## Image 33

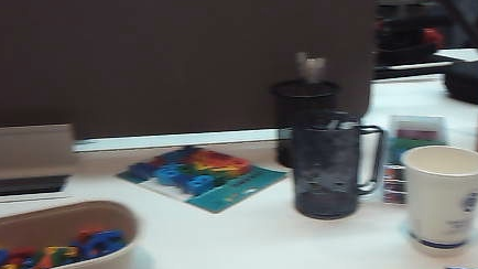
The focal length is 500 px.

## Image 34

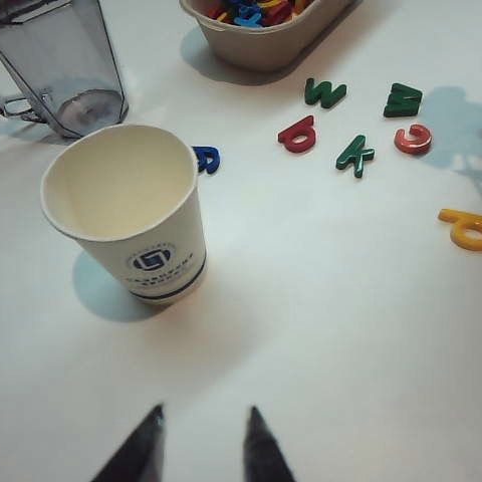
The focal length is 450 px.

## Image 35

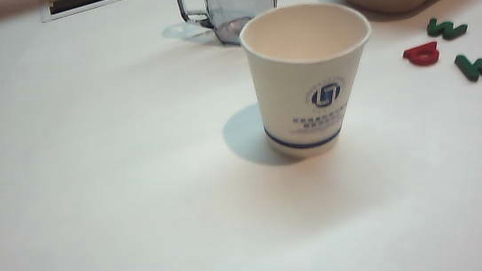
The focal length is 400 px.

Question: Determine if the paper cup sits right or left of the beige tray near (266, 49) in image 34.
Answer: left

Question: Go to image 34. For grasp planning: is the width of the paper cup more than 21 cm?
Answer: no

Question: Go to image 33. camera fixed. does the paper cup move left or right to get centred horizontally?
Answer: left

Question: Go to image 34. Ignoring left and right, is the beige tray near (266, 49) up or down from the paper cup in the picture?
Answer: up

